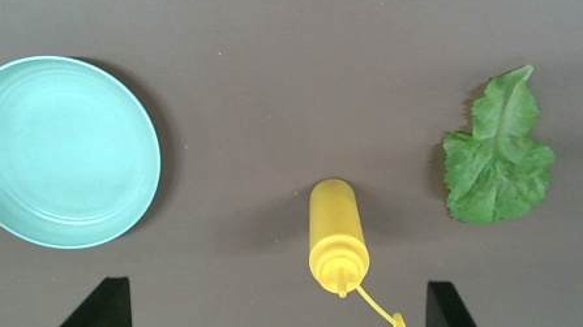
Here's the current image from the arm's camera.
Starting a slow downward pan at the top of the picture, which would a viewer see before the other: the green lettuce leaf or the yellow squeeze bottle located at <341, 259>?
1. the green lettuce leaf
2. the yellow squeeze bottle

1

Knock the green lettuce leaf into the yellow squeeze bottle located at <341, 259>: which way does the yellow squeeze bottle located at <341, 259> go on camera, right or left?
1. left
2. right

1

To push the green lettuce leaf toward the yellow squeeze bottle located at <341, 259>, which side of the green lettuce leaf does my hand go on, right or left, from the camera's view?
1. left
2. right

2

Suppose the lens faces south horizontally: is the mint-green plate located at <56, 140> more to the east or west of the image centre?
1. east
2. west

1

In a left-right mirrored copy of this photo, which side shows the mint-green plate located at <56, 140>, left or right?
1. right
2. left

1

